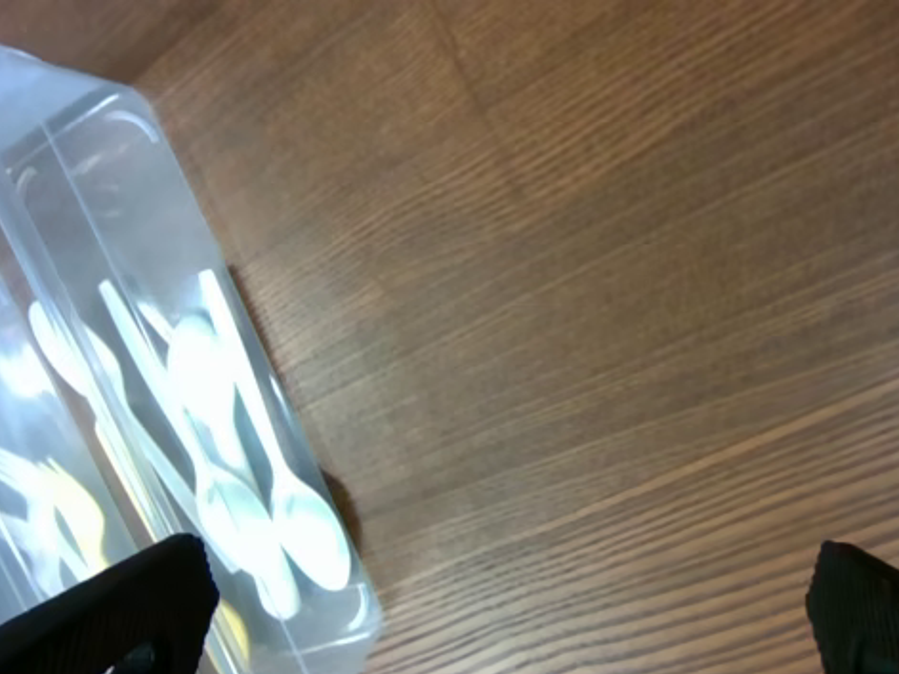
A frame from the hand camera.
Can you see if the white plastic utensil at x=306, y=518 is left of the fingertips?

Yes.

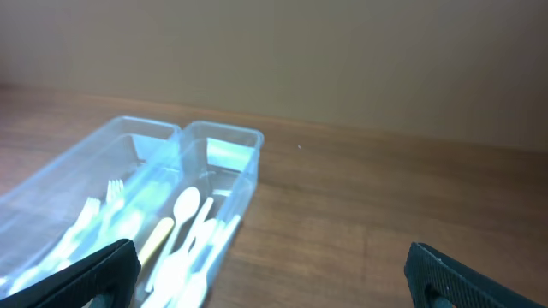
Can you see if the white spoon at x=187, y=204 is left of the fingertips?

Yes.

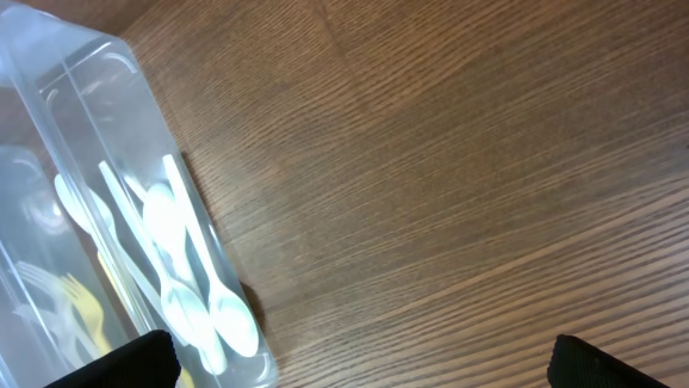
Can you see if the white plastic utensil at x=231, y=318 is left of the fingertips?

Yes.

